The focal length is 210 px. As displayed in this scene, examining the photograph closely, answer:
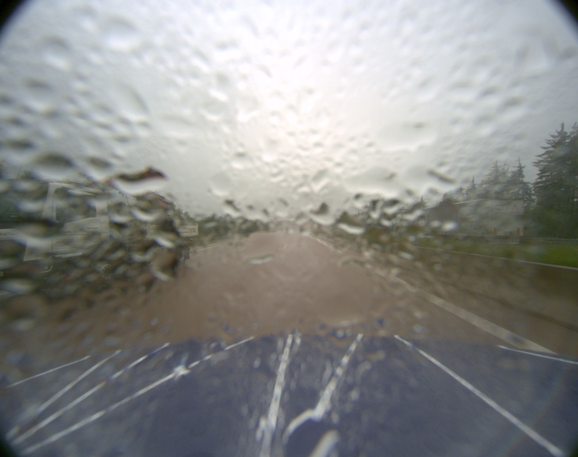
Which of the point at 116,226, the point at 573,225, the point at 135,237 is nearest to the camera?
the point at 116,226

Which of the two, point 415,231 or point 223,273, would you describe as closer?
point 223,273

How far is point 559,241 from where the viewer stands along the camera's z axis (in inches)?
546

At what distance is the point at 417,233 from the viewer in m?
28.6

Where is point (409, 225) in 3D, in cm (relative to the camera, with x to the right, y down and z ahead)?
(1665, -36, 2842)

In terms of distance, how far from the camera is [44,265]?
15.6ft

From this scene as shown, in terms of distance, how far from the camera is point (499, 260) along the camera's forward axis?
461cm

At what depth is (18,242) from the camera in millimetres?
4783

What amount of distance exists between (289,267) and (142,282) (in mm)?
5321

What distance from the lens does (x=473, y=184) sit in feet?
250

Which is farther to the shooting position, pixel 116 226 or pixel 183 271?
pixel 183 271

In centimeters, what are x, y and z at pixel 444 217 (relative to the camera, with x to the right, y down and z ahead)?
(1613, -118, 2122)

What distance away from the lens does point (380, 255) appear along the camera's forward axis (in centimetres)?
934

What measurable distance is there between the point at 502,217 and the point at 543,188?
8.80 feet

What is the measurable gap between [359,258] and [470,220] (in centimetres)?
1510

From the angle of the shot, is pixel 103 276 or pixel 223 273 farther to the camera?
pixel 223 273

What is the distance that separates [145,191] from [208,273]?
16.2ft

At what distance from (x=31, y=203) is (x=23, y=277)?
257 cm

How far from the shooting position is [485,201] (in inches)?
664

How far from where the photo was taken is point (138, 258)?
23.4 ft

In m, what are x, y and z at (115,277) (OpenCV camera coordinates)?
(-5.11, 1.44, 6.10)

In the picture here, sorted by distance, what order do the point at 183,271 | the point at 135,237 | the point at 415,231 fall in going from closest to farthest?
the point at 135,237, the point at 183,271, the point at 415,231

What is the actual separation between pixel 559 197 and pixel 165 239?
2401cm
